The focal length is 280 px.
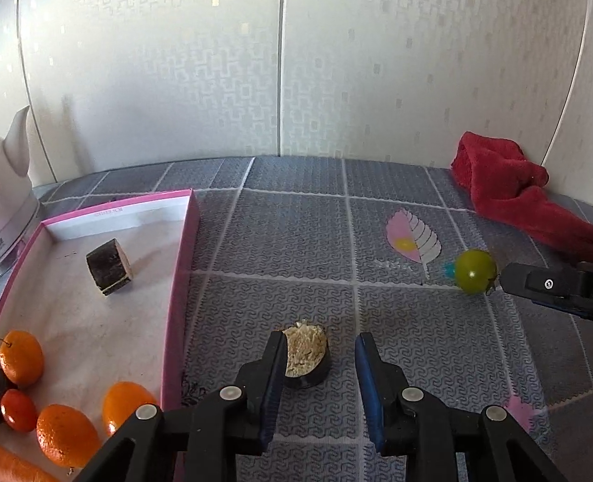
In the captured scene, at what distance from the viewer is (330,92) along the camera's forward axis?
278mm

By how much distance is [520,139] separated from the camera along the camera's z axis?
0.28 m

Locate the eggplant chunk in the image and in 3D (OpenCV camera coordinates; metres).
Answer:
[304,353], at (0.004, 0.054, 0.128)

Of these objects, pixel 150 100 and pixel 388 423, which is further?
pixel 150 100

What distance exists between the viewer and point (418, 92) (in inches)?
10.47

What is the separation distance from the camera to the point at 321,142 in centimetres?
32.2

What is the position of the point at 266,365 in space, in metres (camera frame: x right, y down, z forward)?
(-0.010, 0.040, 0.085)

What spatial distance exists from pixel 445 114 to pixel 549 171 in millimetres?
224

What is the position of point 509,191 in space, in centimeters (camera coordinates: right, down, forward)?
(21.0, -5.5, 22.0)

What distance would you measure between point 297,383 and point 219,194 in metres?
0.19

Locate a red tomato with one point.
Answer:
[19, 409]

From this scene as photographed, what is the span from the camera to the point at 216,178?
0.945ft

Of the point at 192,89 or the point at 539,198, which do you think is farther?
the point at 192,89

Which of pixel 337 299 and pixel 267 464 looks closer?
pixel 267 464

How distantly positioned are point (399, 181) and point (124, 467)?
0.32 m

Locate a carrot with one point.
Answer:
(9, 467)

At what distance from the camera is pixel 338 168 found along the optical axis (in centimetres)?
30.5

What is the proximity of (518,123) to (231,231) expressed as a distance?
38.1 cm

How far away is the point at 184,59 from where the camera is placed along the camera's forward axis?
248 millimetres

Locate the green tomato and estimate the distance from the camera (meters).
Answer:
(474, 271), 0.166 meters

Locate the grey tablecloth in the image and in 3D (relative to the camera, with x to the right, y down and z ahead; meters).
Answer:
[414,359], at (0.070, 0.070, 0.147)

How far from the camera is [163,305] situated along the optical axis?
17.3 centimetres

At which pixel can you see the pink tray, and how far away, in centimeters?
(181, 275), 16.9 centimeters
